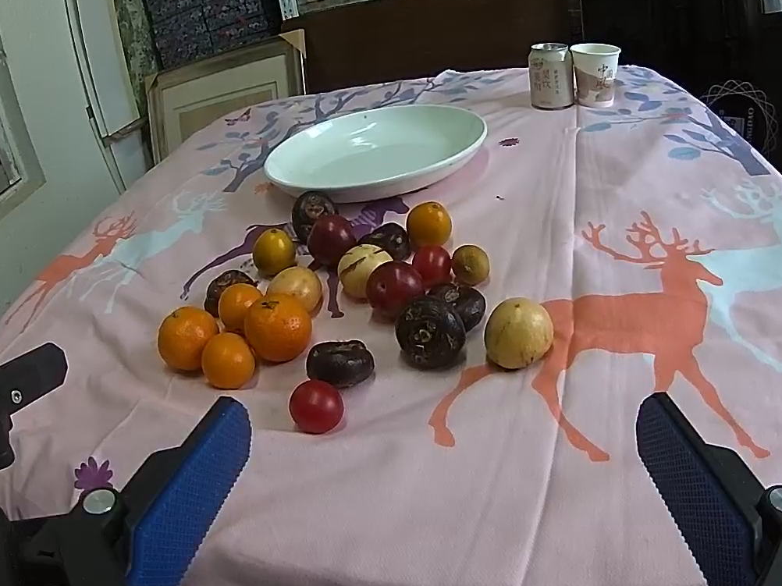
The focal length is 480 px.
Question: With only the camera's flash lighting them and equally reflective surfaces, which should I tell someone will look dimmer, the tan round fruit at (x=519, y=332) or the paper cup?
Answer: the paper cup

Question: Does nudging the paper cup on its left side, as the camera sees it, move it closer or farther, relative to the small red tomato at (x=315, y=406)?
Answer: farther

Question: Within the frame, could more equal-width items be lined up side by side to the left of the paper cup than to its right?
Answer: yes

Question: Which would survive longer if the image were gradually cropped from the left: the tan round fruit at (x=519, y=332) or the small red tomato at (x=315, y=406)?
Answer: the tan round fruit

